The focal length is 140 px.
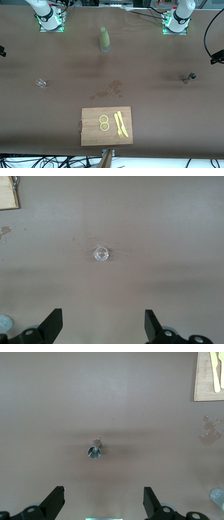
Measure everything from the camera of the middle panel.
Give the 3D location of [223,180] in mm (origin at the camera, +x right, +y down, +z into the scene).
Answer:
(384, -274, 482)

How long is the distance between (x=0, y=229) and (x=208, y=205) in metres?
0.779

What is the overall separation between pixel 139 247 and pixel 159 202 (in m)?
0.173

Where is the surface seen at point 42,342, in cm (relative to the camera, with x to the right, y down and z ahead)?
(-4.3, 5.1, 8.7)

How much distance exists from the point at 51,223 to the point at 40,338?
0.507 m

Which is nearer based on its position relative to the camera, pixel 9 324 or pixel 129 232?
pixel 129 232

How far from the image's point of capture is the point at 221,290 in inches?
21.98

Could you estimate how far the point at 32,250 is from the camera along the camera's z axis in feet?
1.820

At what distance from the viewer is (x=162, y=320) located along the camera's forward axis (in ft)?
1.948

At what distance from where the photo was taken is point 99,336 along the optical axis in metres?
0.619

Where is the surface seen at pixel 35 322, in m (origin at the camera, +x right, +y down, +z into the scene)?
(-0.337, 0.275, 0.616)

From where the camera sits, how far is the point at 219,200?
49.4 cm

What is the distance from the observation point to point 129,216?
1.697ft

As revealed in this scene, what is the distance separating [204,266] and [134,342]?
436 mm

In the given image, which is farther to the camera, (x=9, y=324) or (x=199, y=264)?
(x=9, y=324)

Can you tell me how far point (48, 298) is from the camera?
1.943 ft

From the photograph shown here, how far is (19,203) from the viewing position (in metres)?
0.522

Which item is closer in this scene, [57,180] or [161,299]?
[57,180]

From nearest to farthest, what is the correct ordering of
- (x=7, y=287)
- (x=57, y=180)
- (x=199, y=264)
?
(x=57, y=180), (x=199, y=264), (x=7, y=287)

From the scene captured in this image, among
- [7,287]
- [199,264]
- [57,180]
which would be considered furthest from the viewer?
[7,287]

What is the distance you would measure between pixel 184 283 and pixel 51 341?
55.5 cm

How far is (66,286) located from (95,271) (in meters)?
0.135

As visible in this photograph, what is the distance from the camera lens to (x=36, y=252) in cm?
55.6
